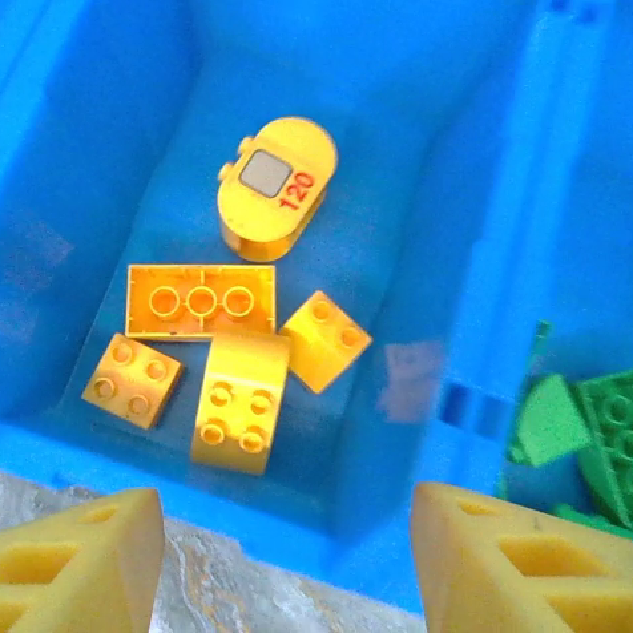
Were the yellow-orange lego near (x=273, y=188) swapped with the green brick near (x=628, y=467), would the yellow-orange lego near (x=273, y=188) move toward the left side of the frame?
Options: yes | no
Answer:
no
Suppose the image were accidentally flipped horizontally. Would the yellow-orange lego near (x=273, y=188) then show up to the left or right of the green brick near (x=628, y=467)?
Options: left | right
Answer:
right
